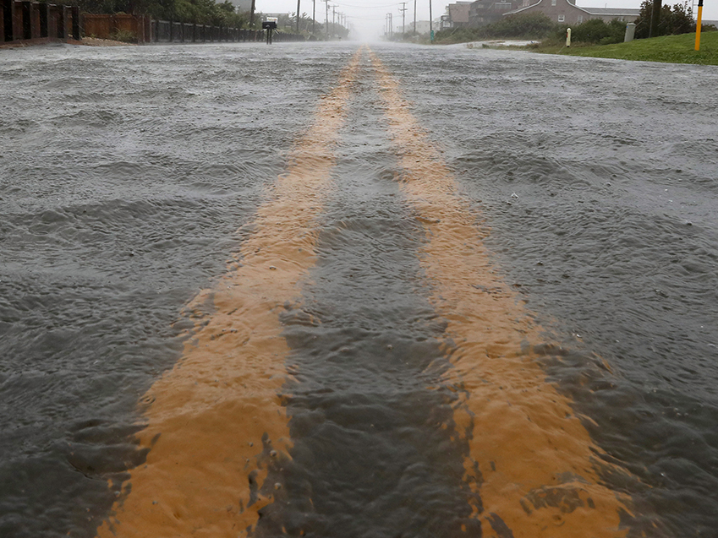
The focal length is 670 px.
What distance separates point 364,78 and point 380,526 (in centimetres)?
834

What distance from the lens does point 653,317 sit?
6.01 feet

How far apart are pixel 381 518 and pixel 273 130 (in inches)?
152

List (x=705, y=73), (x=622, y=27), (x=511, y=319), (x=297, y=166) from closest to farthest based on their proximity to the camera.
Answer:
(x=511, y=319) < (x=297, y=166) < (x=705, y=73) < (x=622, y=27)

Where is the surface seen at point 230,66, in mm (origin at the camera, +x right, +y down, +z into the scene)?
(-1838, -2909, 9725)

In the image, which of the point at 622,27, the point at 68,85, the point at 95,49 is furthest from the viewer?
the point at 622,27

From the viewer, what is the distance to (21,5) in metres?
18.3

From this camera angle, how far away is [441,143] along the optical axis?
14.2 feet

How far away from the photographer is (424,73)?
9.82 metres

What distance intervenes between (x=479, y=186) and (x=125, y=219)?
168 cm

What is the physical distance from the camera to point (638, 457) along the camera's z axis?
1.24 meters

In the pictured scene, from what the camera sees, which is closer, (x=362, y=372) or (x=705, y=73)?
(x=362, y=372)

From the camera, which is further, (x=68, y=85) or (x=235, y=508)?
(x=68, y=85)

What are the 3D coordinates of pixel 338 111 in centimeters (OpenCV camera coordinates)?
(-17, -131, 560)

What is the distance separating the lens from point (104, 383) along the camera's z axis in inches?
57.9

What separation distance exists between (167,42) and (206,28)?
665cm

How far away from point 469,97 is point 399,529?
20.1ft

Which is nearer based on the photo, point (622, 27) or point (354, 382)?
point (354, 382)

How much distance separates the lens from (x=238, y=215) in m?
2.79

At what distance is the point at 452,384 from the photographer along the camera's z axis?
147cm

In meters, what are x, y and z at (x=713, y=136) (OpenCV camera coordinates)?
(2.45, -0.92, 4.56)

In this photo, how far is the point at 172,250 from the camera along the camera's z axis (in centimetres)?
236

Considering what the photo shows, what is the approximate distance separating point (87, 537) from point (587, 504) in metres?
0.81
